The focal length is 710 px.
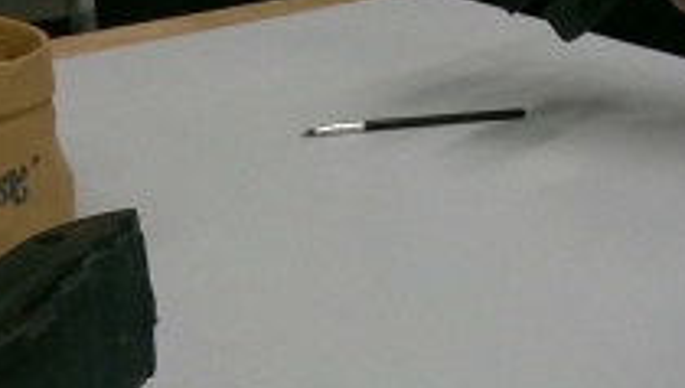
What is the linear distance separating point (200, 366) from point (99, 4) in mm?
2260

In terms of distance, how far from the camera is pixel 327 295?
0.276 metres

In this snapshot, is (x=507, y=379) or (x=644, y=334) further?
(x=644, y=334)

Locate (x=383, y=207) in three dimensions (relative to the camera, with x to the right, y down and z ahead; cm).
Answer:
(2.0, 0.6, 34.0)

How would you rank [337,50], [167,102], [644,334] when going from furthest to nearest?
[337,50], [167,102], [644,334]

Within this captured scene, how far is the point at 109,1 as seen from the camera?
7.585ft

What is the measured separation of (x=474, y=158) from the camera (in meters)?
0.396

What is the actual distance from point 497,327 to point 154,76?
0.986ft

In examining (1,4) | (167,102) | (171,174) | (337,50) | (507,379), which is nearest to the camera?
(507,379)

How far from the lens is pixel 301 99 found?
1.487 ft

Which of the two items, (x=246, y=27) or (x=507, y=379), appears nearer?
(x=507, y=379)

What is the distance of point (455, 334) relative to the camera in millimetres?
258

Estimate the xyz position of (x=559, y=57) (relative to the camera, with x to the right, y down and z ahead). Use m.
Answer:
(0.184, -0.116, 0.587)

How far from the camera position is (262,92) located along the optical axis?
45.9 cm

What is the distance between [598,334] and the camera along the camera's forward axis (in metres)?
0.262

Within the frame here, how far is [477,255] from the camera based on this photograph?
1.002 feet

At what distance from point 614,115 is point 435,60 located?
14.6 cm

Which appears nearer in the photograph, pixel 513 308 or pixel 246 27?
pixel 513 308

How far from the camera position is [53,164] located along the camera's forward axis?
0.939 feet

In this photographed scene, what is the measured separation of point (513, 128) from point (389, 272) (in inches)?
7.39

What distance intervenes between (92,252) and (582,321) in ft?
0.738

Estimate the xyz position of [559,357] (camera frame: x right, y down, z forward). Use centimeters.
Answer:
(7.9, 6.0, 24.9)

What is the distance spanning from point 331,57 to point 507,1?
0.150 meters
